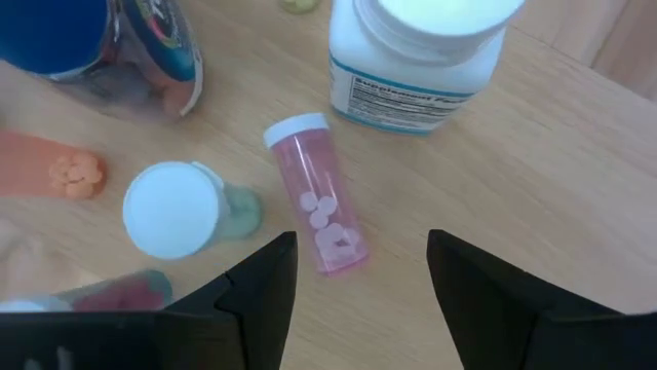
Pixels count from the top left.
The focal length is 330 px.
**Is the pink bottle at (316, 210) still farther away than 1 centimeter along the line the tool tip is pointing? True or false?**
True

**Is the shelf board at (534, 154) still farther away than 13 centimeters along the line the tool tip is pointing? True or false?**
False

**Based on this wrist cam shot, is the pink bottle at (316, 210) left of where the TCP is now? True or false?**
True

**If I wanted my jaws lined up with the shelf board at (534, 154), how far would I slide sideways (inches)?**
Approximately 3.2 inches to the right.

